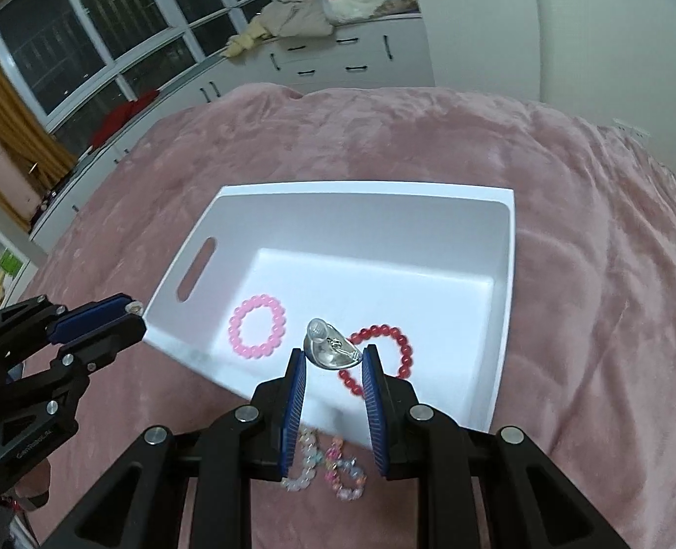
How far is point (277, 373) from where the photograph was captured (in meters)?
0.281

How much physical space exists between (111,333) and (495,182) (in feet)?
1.173

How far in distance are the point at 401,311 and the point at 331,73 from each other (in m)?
1.641

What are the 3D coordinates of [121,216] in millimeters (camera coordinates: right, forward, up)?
(-441, 494, 121)

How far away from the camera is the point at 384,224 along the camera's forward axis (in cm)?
25.4

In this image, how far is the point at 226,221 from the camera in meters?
0.325

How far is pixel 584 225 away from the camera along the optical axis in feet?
0.758

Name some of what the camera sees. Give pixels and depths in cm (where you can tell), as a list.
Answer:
- silver earring [328,348]: 11.9 cm
- pink bead bracelet [258,326]
- red bead bracelet [387,351]
- white bin [502,296]

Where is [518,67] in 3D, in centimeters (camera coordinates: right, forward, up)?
(56.2, 64.4, 64.5)

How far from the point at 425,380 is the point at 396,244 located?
0.123 metres

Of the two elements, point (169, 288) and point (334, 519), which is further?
point (169, 288)

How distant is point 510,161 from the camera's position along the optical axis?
29.9 centimetres

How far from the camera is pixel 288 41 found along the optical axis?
4.383 feet

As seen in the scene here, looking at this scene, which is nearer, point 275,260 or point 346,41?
point 275,260

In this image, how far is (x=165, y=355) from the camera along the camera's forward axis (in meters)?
0.320

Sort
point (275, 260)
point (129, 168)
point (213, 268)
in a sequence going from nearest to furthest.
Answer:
1. point (213, 268)
2. point (275, 260)
3. point (129, 168)

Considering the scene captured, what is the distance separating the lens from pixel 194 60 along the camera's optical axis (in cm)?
186.3

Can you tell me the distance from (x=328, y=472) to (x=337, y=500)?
2.5 centimetres
